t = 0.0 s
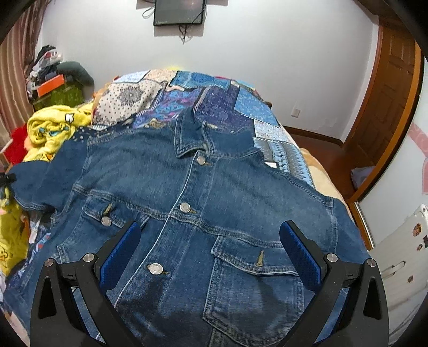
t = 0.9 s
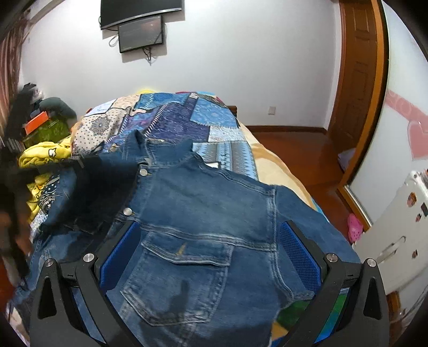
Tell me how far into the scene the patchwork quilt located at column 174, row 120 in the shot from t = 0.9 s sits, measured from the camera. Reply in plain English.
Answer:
It's about 57.6cm away.
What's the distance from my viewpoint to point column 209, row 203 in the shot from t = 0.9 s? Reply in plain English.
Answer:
28.1cm, roughly.
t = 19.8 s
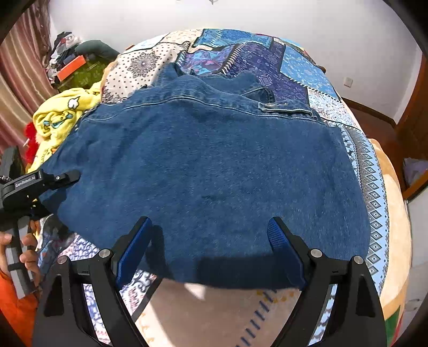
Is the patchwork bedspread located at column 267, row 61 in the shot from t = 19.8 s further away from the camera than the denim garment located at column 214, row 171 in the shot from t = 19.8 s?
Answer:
Yes
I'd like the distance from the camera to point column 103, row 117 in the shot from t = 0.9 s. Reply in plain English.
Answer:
It's 57.9cm away.
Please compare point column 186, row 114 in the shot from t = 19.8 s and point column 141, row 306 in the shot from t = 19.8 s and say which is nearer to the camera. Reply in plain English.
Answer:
Point column 141, row 306 in the shot from t = 19.8 s, it seems.
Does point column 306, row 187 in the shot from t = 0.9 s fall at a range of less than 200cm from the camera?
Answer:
Yes
